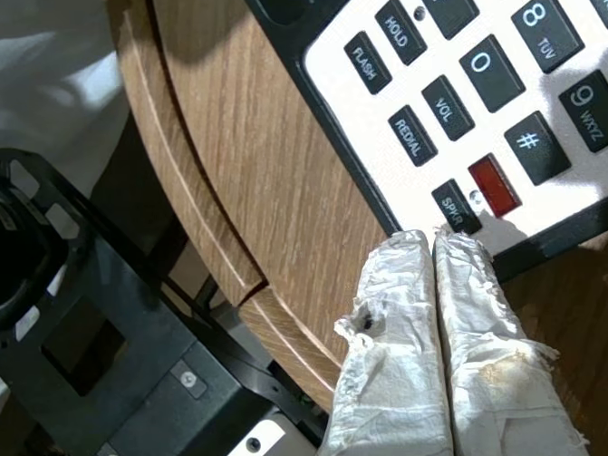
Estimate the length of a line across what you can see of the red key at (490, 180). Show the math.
Physical size ≈ 1.5 cm
Edge pixels: (478, 160), (509, 211)
Size in pixels = √((509 − 478)² + (211 − 160)²) = 60 px
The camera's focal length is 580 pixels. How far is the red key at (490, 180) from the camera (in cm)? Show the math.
Depth = focal length × physical size / size in pixels = 580 × 1.5 / 60 = 14.5 cm
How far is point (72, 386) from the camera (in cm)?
44.8
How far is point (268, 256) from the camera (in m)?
0.230
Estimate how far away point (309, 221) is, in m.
0.217
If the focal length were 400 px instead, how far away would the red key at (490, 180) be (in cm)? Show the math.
Depth = focal length × physical size / size in pixels = 400 × 1.5 / 60 = 10.0 cm
